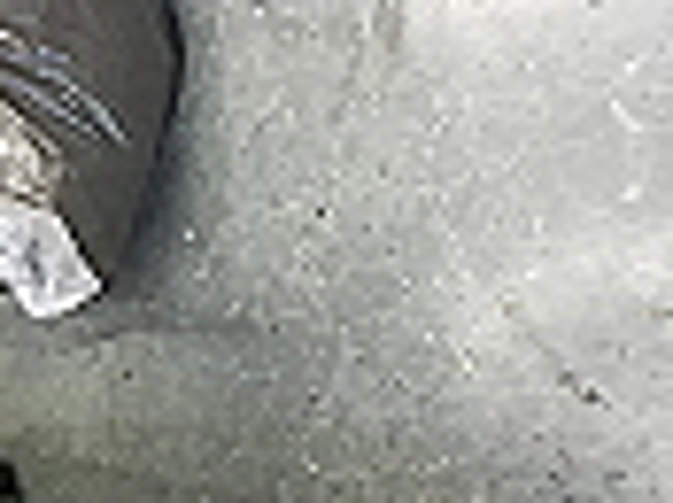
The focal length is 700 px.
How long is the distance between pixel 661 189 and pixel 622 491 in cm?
18.5

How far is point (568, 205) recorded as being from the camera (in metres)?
0.48

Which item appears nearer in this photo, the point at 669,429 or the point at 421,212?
the point at 669,429

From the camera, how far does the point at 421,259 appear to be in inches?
20.42

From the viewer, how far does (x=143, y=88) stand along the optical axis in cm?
55.1

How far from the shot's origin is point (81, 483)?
66.7cm

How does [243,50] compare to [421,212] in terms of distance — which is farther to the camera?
[243,50]

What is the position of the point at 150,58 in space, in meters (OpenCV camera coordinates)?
(-0.154, -0.162, 0.567)

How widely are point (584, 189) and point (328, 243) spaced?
0.18 meters

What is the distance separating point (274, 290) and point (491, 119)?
0.21m

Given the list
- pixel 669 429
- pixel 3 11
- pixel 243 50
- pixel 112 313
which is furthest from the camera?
pixel 112 313

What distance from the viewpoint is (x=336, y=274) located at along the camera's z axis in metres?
0.55

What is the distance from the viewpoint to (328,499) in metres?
0.54

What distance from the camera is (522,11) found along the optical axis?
497 millimetres

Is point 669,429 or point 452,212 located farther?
point 452,212

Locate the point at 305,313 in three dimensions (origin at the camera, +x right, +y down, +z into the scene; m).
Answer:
(-0.026, 0.049, 0.559)

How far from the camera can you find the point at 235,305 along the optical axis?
590mm

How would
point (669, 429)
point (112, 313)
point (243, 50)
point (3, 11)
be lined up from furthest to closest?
point (112, 313) → point (243, 50) → point (3, 11) → point (669, 429)

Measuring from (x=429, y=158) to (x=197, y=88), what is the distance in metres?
0.23

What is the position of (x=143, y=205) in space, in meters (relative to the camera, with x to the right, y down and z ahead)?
(-0.183, -0.044, 0.643)

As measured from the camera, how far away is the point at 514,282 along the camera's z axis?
48.9 centimetres

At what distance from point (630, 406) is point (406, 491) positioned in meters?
0.16

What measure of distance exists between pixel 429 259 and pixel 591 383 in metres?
0.13
